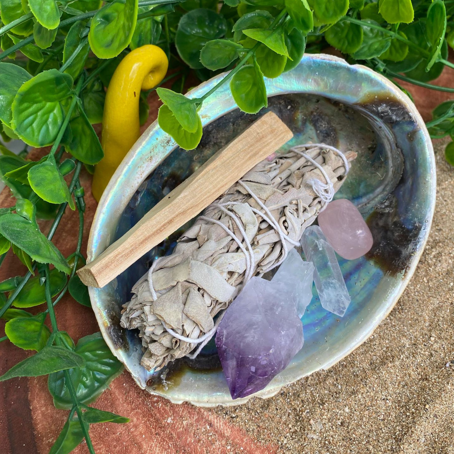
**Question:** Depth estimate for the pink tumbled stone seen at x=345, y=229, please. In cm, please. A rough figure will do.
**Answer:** Roughly 25 centimeters

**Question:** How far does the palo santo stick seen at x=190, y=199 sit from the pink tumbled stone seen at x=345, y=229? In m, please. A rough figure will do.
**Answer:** Roughly 0.06 meters

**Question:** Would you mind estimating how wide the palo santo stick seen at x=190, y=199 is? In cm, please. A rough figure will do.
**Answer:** Roughly 1 centimeter

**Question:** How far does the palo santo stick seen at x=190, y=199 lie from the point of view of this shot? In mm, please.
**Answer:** Roughly 223 millimeters

